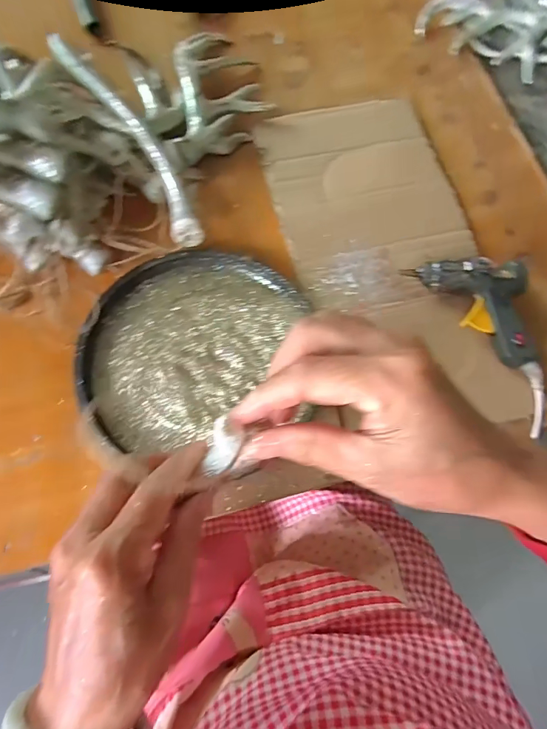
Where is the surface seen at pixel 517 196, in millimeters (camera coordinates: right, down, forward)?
(294, -203, 501)

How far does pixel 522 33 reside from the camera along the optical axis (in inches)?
23.27

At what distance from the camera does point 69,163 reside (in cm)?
37.2

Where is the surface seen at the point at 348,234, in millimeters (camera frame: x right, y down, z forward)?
(85, -147, 470)

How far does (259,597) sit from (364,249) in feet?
1.216

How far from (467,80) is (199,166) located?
0.392 meters

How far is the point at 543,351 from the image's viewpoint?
43.9 centimetres

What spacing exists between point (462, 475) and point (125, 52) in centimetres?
60.6

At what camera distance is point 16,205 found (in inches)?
14.03

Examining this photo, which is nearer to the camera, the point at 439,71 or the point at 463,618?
the point at 463,618

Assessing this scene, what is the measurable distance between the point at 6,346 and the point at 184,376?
171mm

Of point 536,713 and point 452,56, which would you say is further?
point 536,713

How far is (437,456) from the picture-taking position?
171mm

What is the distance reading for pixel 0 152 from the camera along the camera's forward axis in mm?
337

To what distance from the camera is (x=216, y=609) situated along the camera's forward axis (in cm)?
40.6

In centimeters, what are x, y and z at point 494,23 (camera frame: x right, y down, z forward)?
(32.7, -50.5, 61.3)

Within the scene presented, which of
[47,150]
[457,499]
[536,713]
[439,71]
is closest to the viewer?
[457,499]

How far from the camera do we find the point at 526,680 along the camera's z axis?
97.5 centimetres

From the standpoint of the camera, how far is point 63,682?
0.184 m

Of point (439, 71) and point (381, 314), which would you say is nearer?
point (381, 314)

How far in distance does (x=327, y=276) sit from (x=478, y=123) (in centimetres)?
31.0

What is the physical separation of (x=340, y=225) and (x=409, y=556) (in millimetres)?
368

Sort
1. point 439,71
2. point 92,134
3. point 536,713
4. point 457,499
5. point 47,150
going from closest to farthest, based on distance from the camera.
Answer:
point 457,499 → point 47,150 → point 92,134 → point 439,71 → point 536,713
